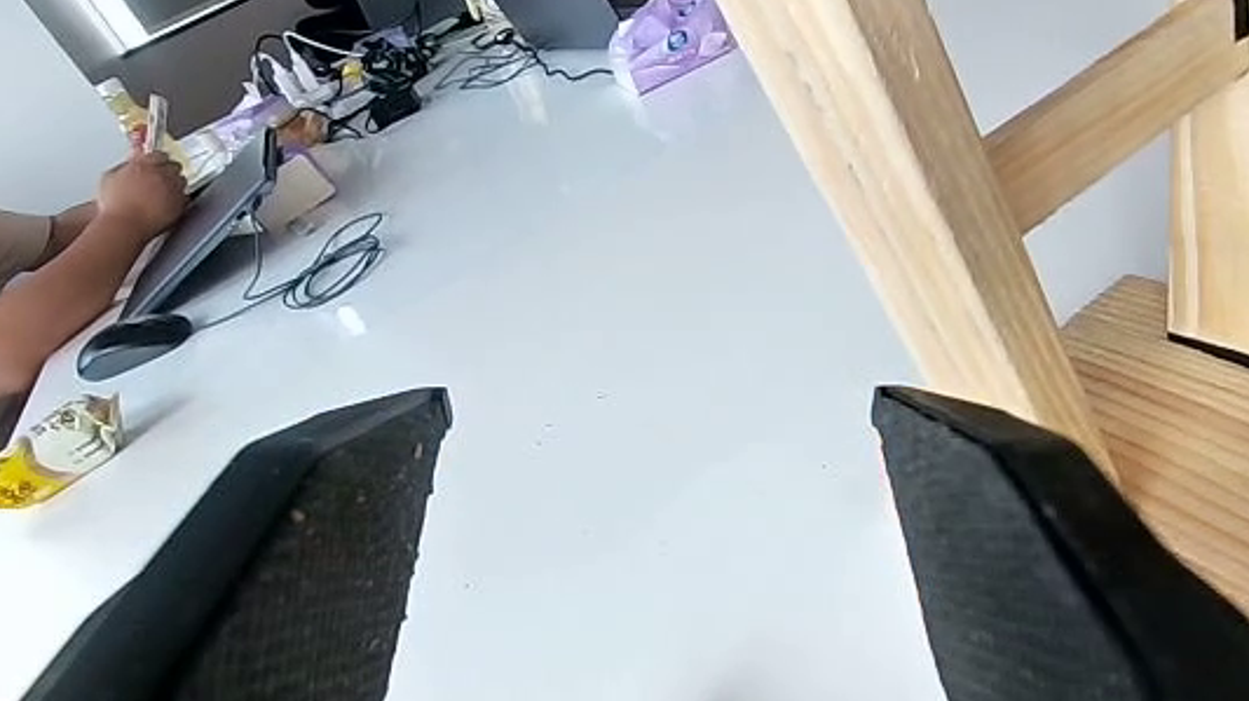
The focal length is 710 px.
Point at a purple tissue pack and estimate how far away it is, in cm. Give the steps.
Location: (676, 36)
Opposite edges: (649, 4), (684, 73)
Span in the image = sqrt((684 - 649)^2 + (73 - 4)^2) = 77 px
Actual span: about 7.7 cm
Depth = focal length * actual span / span in the image = 710 * 7.7 / 77 = 71.0 cm
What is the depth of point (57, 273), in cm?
78.4
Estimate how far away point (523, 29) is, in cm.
102.9
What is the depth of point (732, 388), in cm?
34.9
